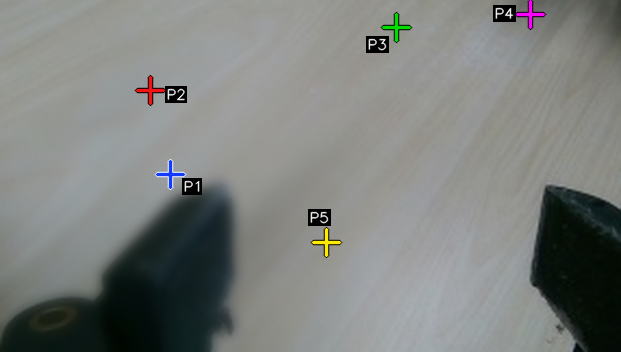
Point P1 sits 0.21 metres from the camera.
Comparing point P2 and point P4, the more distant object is point P4.
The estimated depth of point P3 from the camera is 0.29 metres.
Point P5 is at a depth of 0.22 metres.
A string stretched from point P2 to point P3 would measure 0.15 metres.
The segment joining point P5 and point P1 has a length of 0.07 metres.
